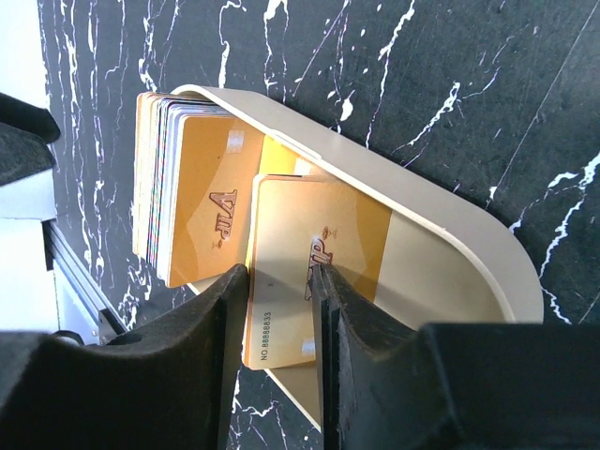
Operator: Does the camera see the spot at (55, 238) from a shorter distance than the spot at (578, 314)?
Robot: No
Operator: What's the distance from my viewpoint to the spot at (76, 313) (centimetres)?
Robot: Roughly 56.3 centimetres
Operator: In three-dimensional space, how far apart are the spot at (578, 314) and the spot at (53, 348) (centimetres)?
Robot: Roughly 14.1 centimetres
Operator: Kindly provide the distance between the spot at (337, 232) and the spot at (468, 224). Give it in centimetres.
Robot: Roughly 4.9 centimetres
